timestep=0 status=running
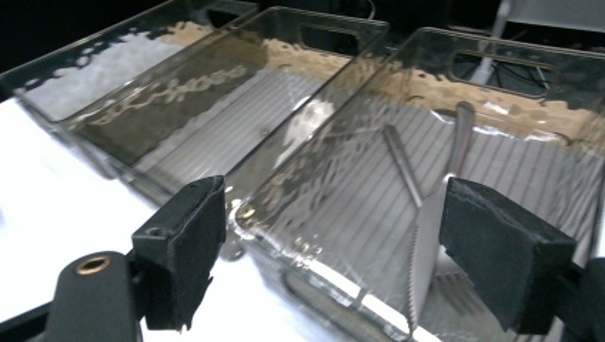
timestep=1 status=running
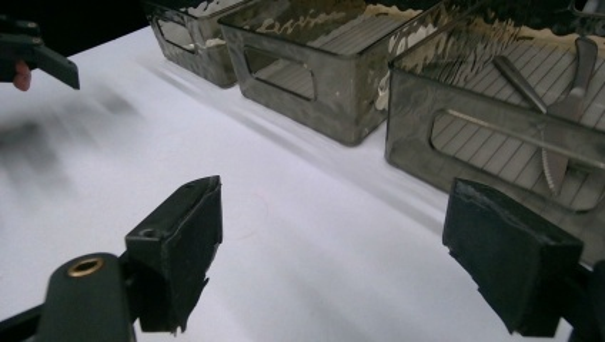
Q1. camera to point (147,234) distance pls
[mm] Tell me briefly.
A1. Point (147,234) lies at roughly 64 millimetres from the camera.

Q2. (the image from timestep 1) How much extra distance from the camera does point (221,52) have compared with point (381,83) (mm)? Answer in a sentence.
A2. The distance from the camera to point (221,52) exceeds that to point (381,83) by 86 millimetres.

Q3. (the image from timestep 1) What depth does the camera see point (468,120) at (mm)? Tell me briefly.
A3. Measured from the camera, point (468,120) is 158 millimetres away.

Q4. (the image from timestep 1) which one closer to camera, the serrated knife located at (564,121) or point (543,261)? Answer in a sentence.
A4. Weighing the serrated knife located at (564,121) against point (543,261) for camera distance, the nearer is point (543,261).

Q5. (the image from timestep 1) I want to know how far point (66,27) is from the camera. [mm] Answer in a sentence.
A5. The estimated depth of point (66,27) from the camera is 498 millimetres.

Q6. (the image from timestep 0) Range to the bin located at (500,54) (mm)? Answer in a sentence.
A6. The z-distance from the camera to the bin located at (500,54) is 264 millimetres.

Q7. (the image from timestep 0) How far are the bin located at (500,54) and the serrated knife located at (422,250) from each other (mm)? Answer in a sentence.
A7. In the real scene, the bin located at (500,54) and the serrated knife located at (422,250) are separated by 182 millimetres, point to point.

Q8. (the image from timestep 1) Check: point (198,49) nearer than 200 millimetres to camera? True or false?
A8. false

